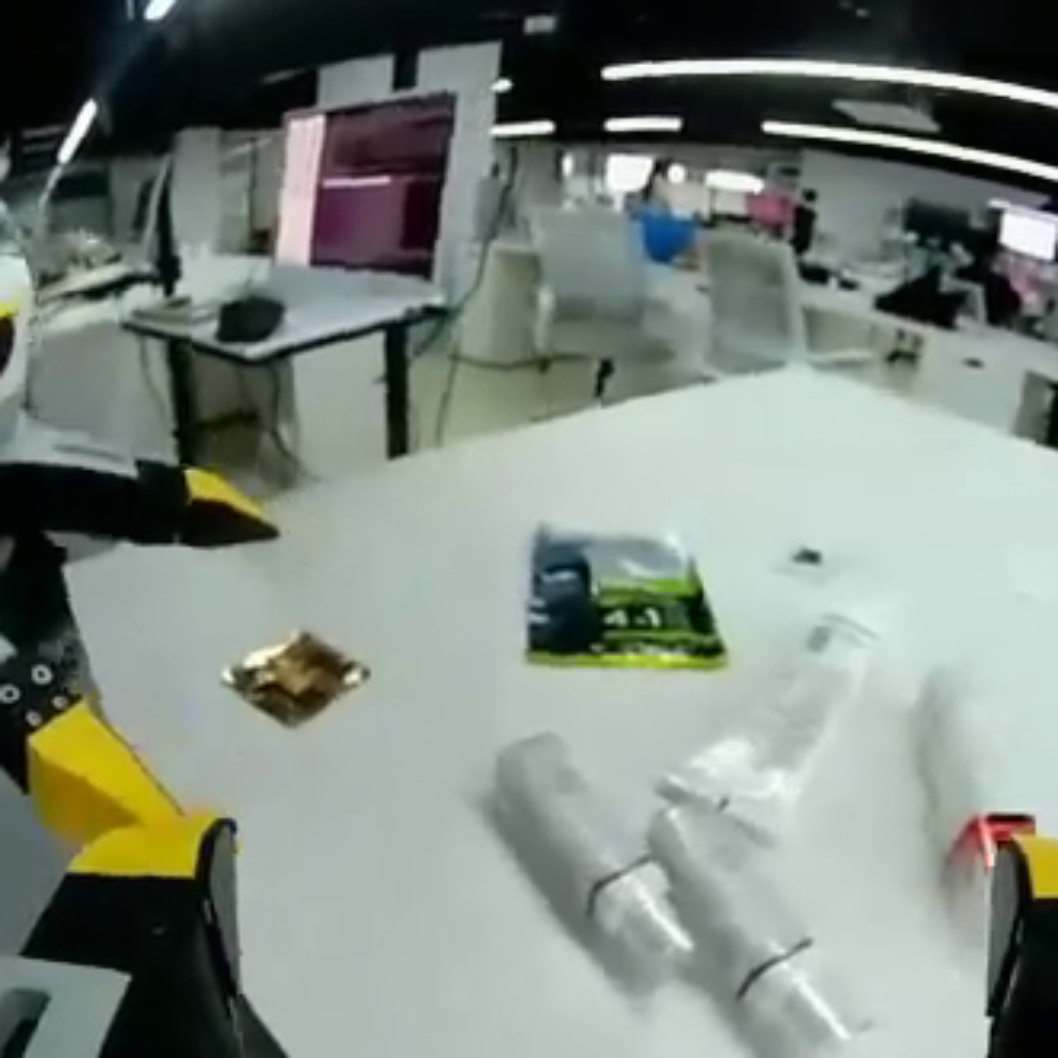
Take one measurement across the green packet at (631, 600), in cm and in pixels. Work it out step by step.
Real size ≈ 11.4 cm
Edges: (532, 595), (708, 604)
Size in the image = √((708 − 532)² + (604 − 595)²) = 176 px
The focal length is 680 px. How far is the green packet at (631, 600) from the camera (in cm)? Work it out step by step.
Distance from the camera = focal length × real size ÷ size in the image = 680 × 11.4 ÷ 176 = 44.0 cm
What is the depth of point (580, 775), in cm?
26.5
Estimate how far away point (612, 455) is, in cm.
67.8
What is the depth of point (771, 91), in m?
4.38
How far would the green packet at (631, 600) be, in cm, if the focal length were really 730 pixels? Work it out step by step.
Distance from the camera = focal length × real size ÷ size in the image = 730 × 11.4 ÷ 176 = 47.3 cm
